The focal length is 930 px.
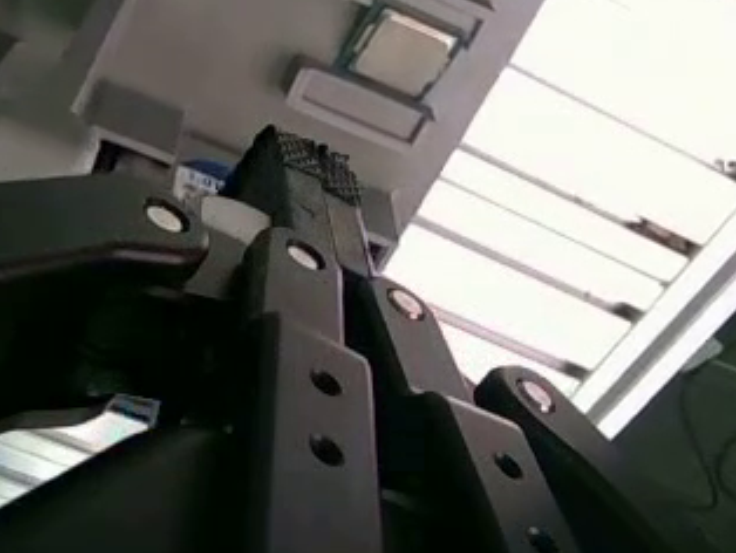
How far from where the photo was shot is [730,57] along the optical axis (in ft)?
1.26

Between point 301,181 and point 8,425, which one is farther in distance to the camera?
point 301,181

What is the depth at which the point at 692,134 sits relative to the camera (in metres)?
0.40

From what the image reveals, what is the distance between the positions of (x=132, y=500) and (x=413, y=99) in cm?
30.9

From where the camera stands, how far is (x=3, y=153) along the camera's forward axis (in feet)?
0.73

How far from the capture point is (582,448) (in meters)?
0.12

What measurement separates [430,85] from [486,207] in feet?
0.23

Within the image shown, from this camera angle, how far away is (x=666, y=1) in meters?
0.37

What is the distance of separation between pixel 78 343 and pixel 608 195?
344mm

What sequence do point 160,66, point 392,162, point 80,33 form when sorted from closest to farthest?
point 80,33, point 160,66, point 392,162

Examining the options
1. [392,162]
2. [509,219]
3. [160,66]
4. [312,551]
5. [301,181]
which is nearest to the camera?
[312,551]

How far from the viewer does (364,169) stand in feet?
1.27

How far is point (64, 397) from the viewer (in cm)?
10.3

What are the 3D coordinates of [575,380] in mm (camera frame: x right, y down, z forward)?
(99, 50, 474)

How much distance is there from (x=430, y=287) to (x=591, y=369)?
0.311 ft

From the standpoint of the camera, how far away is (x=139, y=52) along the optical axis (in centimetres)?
35.2

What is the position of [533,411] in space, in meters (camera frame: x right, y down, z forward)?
(0.020, 0.016, 0.118)

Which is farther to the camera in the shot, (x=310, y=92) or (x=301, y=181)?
(x=310, y=92)

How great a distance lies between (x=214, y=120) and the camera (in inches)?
14.56

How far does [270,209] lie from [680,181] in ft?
1.01

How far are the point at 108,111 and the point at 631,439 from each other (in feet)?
4.78

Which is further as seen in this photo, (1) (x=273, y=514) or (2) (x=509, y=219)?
(2) (x=509, y=219)

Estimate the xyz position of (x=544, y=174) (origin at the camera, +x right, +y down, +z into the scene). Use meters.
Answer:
(0.074, -0.044, 0.408)
